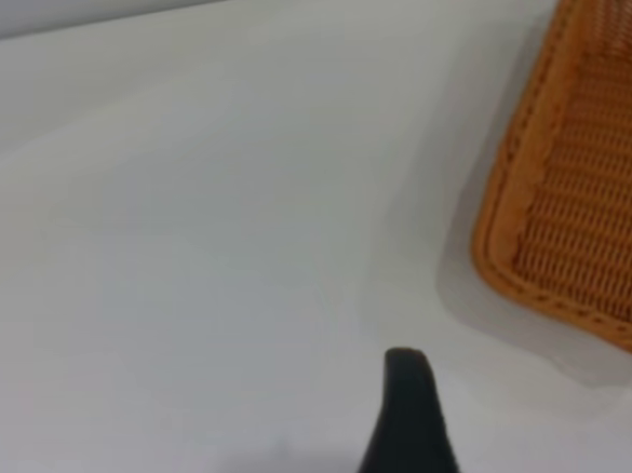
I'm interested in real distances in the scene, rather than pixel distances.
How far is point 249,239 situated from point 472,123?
0.211 metres

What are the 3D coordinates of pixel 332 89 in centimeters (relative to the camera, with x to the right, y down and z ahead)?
(1.4, -12.8, 57.4)

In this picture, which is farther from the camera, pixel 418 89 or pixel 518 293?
pixel 418 89

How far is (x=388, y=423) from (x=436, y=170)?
0.463m

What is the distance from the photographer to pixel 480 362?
1.601ft

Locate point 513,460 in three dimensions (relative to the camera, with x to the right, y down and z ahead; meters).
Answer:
(0.138, 0.157, 0.463)

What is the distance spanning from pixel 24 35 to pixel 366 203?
34.8 centimetres

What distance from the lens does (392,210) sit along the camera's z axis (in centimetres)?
53.3

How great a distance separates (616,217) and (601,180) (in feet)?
0.102

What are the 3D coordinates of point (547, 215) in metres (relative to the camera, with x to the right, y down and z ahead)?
(0.175, -0.016, 0.503)

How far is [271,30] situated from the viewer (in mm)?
598

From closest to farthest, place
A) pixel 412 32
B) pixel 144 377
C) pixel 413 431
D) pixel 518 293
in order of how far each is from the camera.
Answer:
pixel 413 431 → pixel 518 293 → pixel 144 377 → pixel 412 32

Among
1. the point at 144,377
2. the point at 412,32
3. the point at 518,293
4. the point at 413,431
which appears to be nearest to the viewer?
the point at 413,431

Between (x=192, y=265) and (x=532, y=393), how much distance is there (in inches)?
10.70

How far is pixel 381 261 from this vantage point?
0.517 m

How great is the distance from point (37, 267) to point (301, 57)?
28.2cm

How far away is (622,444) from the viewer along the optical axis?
465 millimetres

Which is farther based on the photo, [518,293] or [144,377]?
[144,377]

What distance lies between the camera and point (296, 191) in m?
0.541

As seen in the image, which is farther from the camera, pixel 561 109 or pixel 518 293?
pixel 561 109

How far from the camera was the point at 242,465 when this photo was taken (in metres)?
0.467

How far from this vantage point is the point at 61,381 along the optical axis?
491mm

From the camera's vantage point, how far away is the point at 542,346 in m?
0.491
